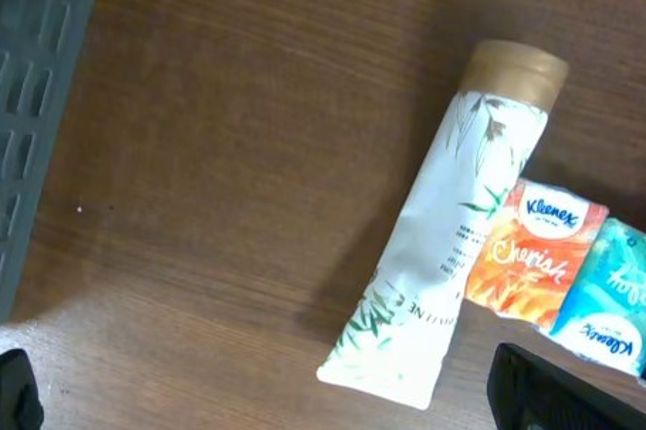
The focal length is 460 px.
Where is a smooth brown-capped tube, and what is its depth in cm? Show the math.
Location: (514, 71)
Edge pixels: (470, 61), (562, 85)
Apparent span = √((562 − 470)² + (85 − 61)²) = 95 px
True span ≈ 4.7 cm
Depth = focal length × true span ÷ apparent span = 460 × 4.7 ÷ 95 = 22.8 cm
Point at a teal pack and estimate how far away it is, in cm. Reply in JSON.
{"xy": [638, 274], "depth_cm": 24.4}
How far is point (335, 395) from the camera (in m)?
0.298
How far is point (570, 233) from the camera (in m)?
0.251
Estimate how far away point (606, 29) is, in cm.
26.7
